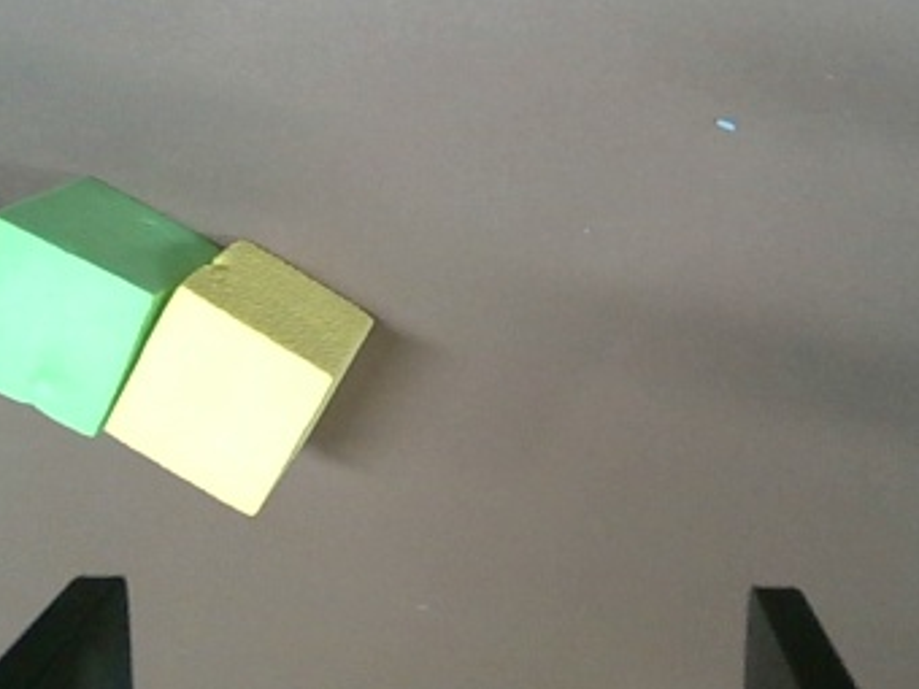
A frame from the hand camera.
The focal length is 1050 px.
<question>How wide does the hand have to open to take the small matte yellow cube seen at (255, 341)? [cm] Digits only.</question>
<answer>6.0</answer>
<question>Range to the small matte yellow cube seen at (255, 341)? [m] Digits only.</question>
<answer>0.340</answer>
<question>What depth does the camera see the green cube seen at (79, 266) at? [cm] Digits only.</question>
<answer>34.0</answer>
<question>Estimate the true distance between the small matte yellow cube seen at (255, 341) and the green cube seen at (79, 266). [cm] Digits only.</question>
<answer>6.2</answer>
